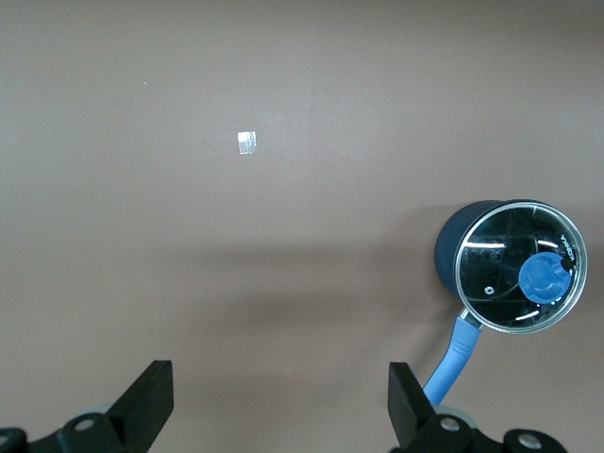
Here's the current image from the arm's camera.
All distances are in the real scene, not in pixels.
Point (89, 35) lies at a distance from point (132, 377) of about 49.6 centimeters.
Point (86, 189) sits 52.0 centimeters from the camera.
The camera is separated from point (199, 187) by 52.3 centimeters.
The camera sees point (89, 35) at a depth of 49.3 centimeters.
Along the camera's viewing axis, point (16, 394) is 55.8 centimeters out.
